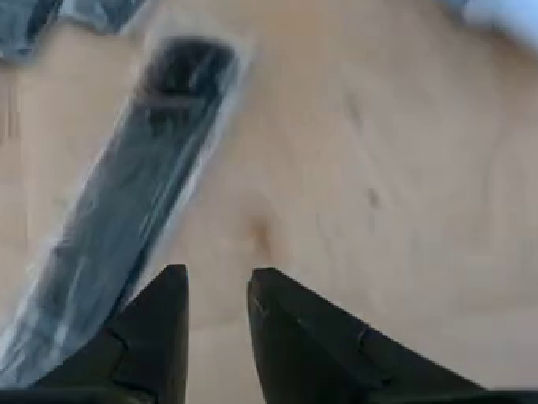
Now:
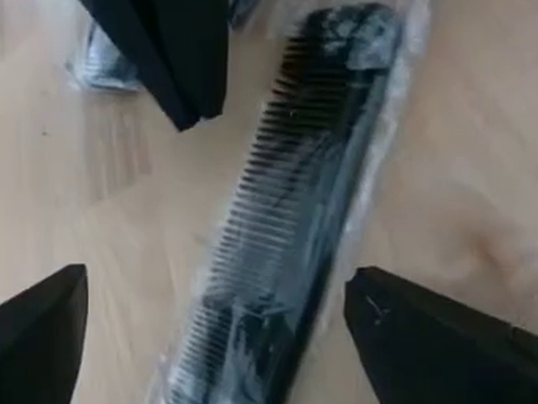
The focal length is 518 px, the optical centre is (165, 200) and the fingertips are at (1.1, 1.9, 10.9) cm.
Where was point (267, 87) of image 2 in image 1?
[132, 89]
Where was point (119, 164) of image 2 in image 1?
out of view
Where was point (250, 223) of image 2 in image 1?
[101, 194]
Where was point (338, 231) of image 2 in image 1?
[168, 209]
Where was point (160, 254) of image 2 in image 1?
[19, 210]
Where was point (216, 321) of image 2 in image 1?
[64, 269]
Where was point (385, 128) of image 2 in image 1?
[213, 139]
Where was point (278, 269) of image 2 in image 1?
[119, 233]
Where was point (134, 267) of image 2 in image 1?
out of view
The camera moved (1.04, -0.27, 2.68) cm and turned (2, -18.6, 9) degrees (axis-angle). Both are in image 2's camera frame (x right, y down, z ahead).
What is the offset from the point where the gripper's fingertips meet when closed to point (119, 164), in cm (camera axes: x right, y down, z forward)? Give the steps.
In image 1: out of view, so can't triangulate
Depth by eye ≈ 15.0 cm
Right of the camera = (x - centre x) × depth / focal length = (119 - 165) × 15.0 / 518 = -1.3 cm
Down from the camera = (y - centre y) × depth / focal length = (164 - 200) × 15.0 / 518 = -1.0 cm
From the fingertips = (right, down, depth) - fingertips = (-1.3, -1.0, 15.0) - (1.1, 1.9, 10.9) = (-2.4, -2.9, 4.1) cm
Between the fingers? no
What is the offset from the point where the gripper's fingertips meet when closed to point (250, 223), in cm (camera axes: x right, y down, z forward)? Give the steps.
In image 1: (101, 194)
Lens distortion: small
Corrected for the turn = (101, 194) rotated by (-2, 18.6, -9) degrees = (272, 209)
Shift in x = 272 - 250 = 22 px
Pixels from centre = 272 - 165 = 107 px
Depth = (focal length × move right - pixels from centre × move ahead) / shift = (518 × 1.04 - 107 × 2.68) / 22 = (538.72 - 286.76) / 22 = 251.96 / 22 = 11.5 cm
Right of the camera = (x - centre x) × depth / focal length = (250 - 165) × 11.5 / 518 = 1.9 cm
Down from the camera = (y - centre y) × depth / focal length = (223 - 200) × 11.5 / 518 = 0.5 cm
From the fingertips = (right, down, depth) - fingertips = (1.9, 0.5, 11.5) - (1.1, 1.9, 10.9) = (0.8, -1.4, 0.6) cm
Between the fingers? maybe
